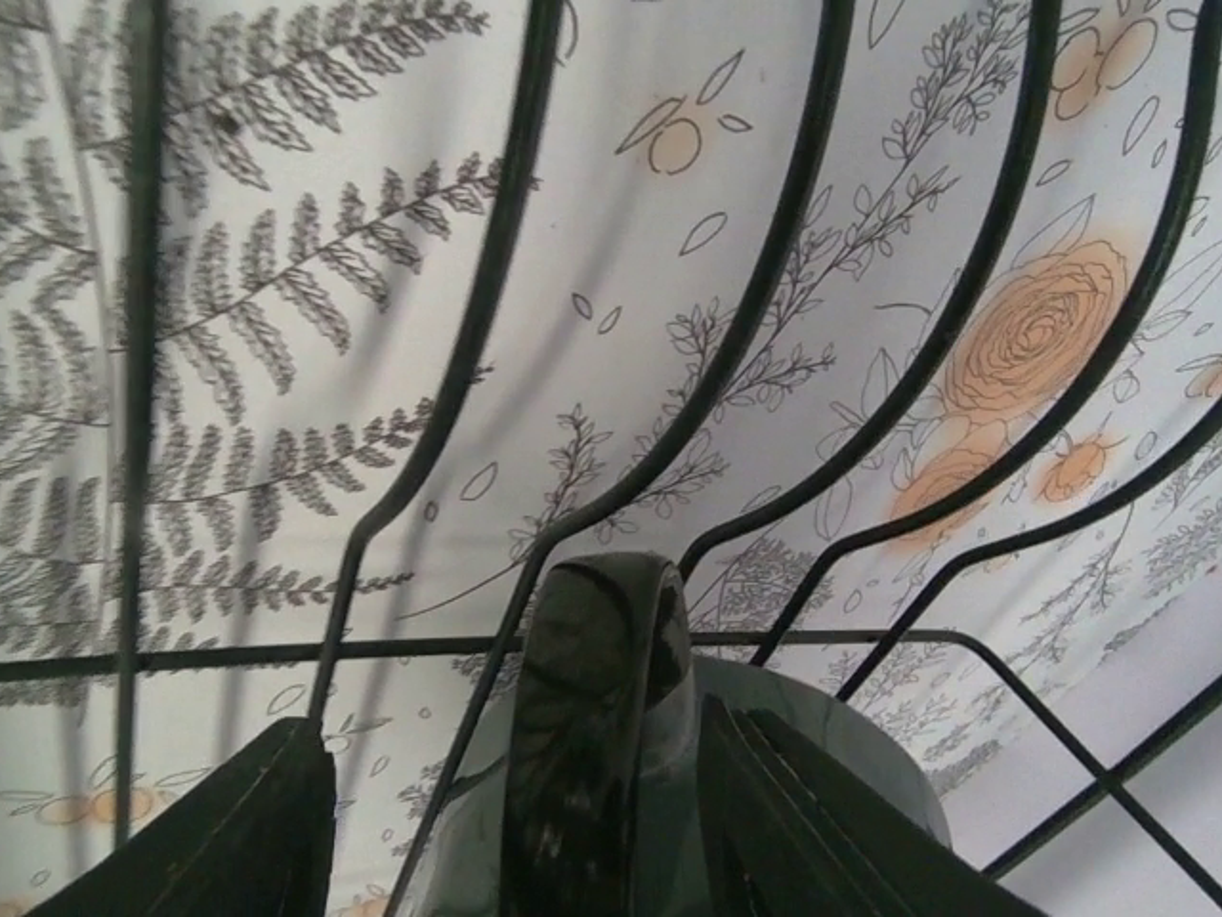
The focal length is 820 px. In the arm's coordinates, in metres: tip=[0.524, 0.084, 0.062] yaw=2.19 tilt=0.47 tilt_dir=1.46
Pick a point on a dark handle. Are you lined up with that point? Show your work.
Dark handle: pixel (606, 663)
Spot straight below the gripper: (425, 481)
Error right in the image ≈ 0.011 m
Error up in the image ≈ 0.008 m (measured parallel to the ground, though from here the point appears below the landing spot)
Image right, in the arm's axes = (cos(yaw), sin(yaw)) = (cos(2.19), sin(2.19)) = (-0.580, 0.814)
Image up, in the arm's axes = (-sin(yaw), cos(yaw)) = (-0.814, -0.580)
Move = error right · image right + error up · image up = 0.011 · (-0.580, 0.814) + 0.008 · (-0.814, -0.580) = (-0.013, 0.004) m
Goal = tip + move = (0.524, 0.084) + (-0.013, 0.004) = (0.511, 0.088) m
Distance to move = √((-0.013)² + 0.004²) = 0.014 m
Lined up (within 0.02 m)? 0.014 < 0.02, so yes
